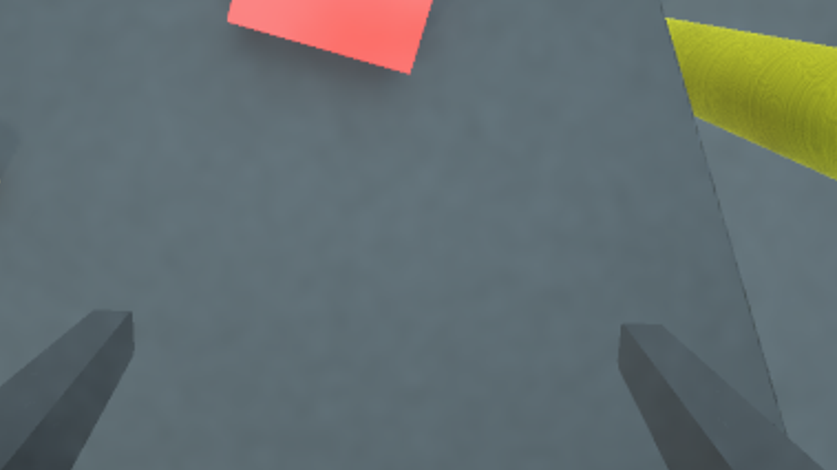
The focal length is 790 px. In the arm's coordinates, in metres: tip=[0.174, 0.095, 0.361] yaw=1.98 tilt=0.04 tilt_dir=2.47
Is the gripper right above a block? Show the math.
Block: pixel (330, 5)
Going straight down, the gripper lands at: (363, 95)
Offset right in the picture ≈ -0.017 m
Offset up in the picture ≈ 0.049 m
Picture right, in the arm's axes = (cos(yaw), sin(yaw)) = (cos(1.98), sin(1.98)) = (-0.398, 0.917)
Picture up, in the arm's axes = (-sin(yaw), cos(yaw)) = (-0.917, -0.398)
Move = offset right * picture right + offset up * picture up = -0.017 * (-0.398, 0.917) + 0.049 * (-0.917, -0.398) = (-0.038, -0.035) m
New position = tip + move = (0.174, 0.095) + (-0.038, -0.035) = (0.136, 0.060) m
Distance to move = sqrt((-0.038)^2 + (-0.035)^2) = 0.052 m
Lined up (within 0.02 m)? 0.052 >= 0.02, so no
